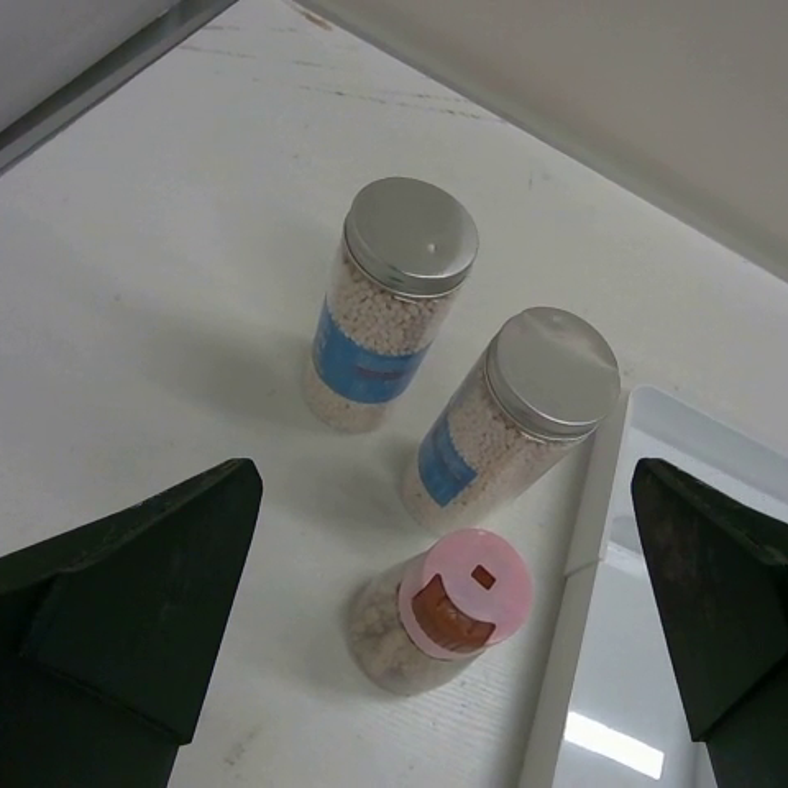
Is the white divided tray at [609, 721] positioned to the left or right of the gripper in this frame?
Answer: Right.
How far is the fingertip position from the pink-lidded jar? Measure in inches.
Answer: 4.7in.
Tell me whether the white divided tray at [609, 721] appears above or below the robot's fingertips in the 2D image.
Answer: Below.
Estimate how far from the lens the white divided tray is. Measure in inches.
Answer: 13.9in.
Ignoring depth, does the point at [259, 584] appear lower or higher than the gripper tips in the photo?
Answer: Lower.
